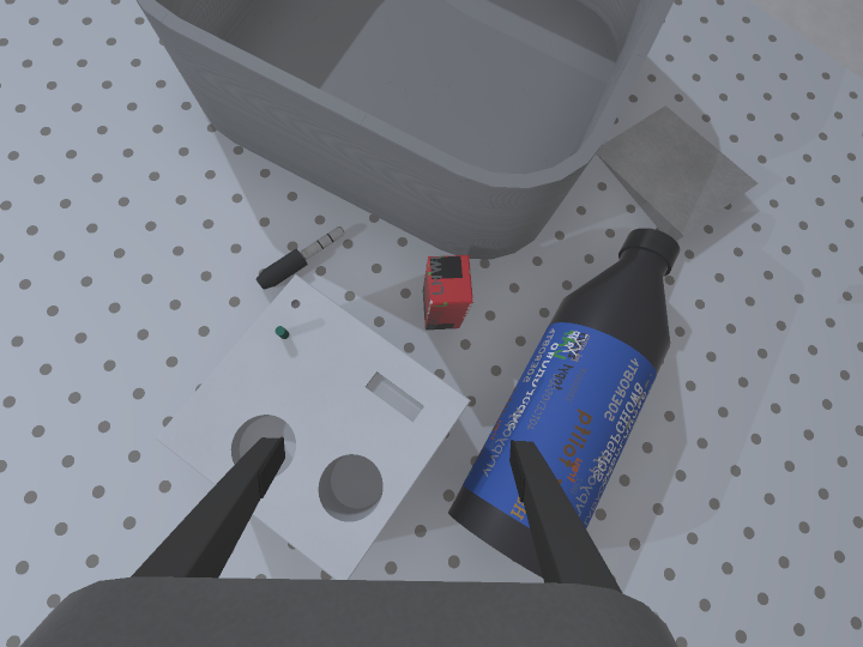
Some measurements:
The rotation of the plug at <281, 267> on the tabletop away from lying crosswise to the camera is 38 deg.
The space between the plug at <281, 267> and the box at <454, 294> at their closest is 59 millimeters.
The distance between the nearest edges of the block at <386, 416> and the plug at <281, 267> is 28 millimeters.
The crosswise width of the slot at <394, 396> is 9 millimeters.
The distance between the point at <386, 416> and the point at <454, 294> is 69 millimeters.
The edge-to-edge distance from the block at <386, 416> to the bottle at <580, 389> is 21 millimeters.
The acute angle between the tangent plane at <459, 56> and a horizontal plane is 0 deg.
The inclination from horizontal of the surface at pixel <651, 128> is 9 deg.
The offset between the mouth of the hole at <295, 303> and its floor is 4 millimeters.
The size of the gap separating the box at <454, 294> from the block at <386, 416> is 29 millimeters.
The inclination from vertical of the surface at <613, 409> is 73 deg.
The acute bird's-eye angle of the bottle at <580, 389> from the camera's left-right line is 59 deg.
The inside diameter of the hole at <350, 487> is 27 millimeters.
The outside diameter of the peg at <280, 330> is 4 millimeters.
